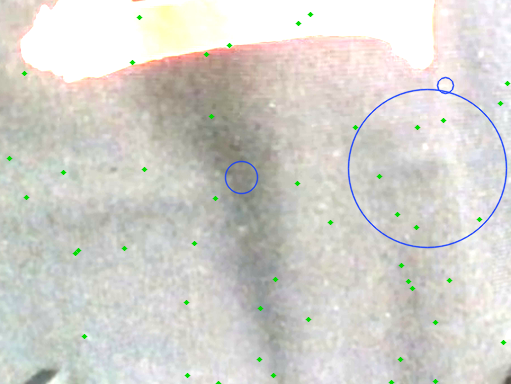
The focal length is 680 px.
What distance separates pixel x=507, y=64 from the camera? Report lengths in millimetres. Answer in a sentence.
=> Pixel x=507, y=64 appears at a camera distance of 134 mm.
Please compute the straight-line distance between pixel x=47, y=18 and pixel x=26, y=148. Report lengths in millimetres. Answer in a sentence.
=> Between pixel x=47, y=18 and pixel x=26, y=148, the distance is 24 mm.
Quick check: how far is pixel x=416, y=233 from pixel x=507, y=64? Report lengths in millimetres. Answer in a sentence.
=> distance from pixel x=416, y=233 to pixel x=507, y=64 is roughly 37 mm
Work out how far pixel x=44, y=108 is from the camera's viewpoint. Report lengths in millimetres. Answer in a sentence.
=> From the lens, pixel x=44, y=108 is about 130 mm away.
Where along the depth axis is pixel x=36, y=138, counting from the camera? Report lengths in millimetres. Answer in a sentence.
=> Pixel x=36, y=138 is at a depth of 130 mm.
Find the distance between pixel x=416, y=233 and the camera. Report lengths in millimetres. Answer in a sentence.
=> From the viewpoint of this photo, pixel x=416, y=233 is 137 mm away.
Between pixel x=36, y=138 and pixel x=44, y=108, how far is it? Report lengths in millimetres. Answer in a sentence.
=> As the crow flies, pixel x=44, y=108 to pixel x=36, y=138 is 6 mm.
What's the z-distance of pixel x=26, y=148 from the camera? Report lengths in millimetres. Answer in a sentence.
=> Pixel x=26, y=148 sits 130 mm from the camera.
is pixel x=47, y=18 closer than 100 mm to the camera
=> no
